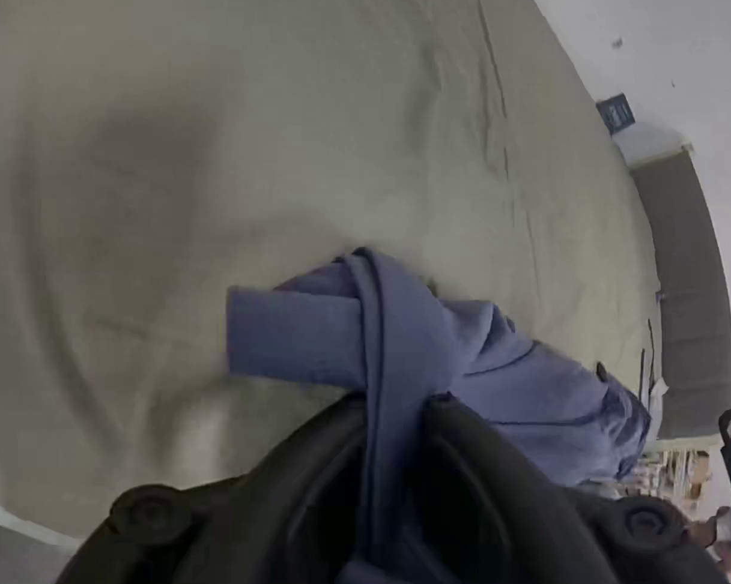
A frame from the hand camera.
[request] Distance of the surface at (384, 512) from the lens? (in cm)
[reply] 9 cm.
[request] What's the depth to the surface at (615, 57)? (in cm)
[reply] 76 cm.
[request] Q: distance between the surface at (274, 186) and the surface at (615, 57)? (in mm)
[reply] 1321 mm.
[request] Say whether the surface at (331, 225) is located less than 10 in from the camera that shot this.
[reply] Yes.
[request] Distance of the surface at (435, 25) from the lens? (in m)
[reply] 0.24 m.
